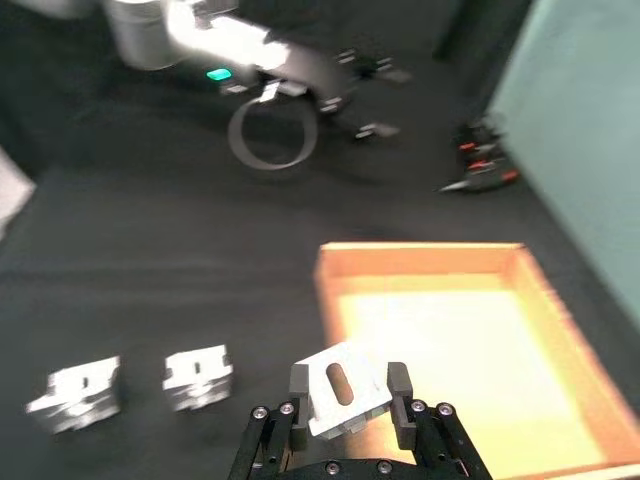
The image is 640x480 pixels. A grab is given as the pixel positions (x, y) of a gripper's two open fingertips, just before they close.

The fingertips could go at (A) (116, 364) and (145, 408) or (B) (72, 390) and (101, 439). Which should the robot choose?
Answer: B

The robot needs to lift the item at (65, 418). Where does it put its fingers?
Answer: [[14, 439], [143, 392]]

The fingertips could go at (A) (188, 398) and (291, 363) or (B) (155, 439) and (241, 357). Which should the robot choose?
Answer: B

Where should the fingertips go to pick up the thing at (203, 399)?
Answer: [[143, 418], [254, 376]]

